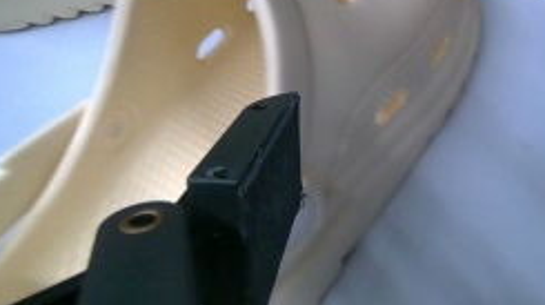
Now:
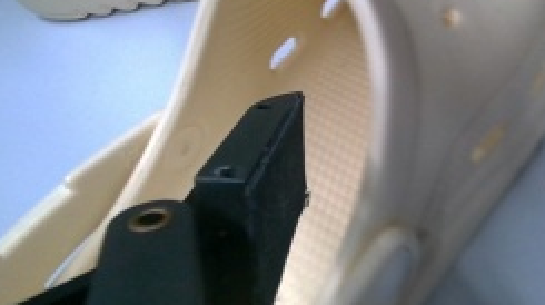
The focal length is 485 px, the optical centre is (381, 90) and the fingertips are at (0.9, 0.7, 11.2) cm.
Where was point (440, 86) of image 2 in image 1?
[334, 57]
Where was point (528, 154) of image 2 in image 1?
[437, 122]
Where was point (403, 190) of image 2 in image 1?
[303, 147]
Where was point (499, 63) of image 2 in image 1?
[394, 36]
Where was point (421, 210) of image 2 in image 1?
[326, 166]
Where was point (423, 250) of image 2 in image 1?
[332, 208]
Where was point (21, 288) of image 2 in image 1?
out of view
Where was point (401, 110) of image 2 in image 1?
[294, 77]
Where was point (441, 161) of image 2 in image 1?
[340, 124]
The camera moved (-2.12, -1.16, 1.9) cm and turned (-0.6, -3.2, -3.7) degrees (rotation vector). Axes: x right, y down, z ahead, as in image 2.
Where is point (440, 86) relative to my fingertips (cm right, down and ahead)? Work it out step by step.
In image 1: (334, 57)
Lens distortion: small
Corrected for the turn = (334, 57) rotated by (0.6, 3.2, 3.7) degrees = (364, 50)
Shift in x = 364 - 440 = -76 px
Pixels from centre = 364 - 381 = -17 px
Depth = (focal length · move right - pixels from centre · move ahead) / shift = (485 · (-2.12) - (-17) · 1.9) / (-76) = (-1028.2 - (-32.3)) / (-76) = -995.9 / (-76) = 13.1 cm
Right of the camera = (x - centre x) · depth / focal length = (440 - 381) · 13.1 / 485 = 1.6 cm
Down from the camera = (y - centre y) · depth / focal length = (86 - 90) · 13.1 / 485 = -0.1 cm
From the fingertips = (right, down, depth) - fingertips = (1.6, -0.1, 13.1) - (0.9, 0.7, 11.2) = (0.7, -0.8, 1.9) cm
Is that point where the fingertips would close? no
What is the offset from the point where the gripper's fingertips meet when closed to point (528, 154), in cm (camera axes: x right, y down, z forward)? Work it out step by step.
In image 1: (437, 122)
Lens distortion: small
Corrected for the turn = (437, 122) rotated by (0.6, 3.2, 3.7) degrees = (463, 122)
Shift in x = 463 - 528 = -65 px
Pixels from centre = 463 - 381 = 82 px
Depth = (focal length · move right - pixels from centre · move ahead) / shift = (485 · (-2.12) - 82 · 1.9) / (-65) = (-1028.2 - 155.8) / (-65) = -1184 / (-65) = 18.2 cm
Right of the camera = (x - centre x) · depth / focal length = (528 - 381) · 18.2 / 485 = 5.5 cm
Down from the camera = (y - centre y) · depth / focal length = (154 - 90) · 18.2 / 485 = 2.4 cm
From the fingertips = (right, down, depth) - fingertips = (5.5, 2.4, 18.2) - (0.9, 0.7, 11.2) = (4.6, 1.7, 7.0) cm
Is that point where the fingertips would close? no
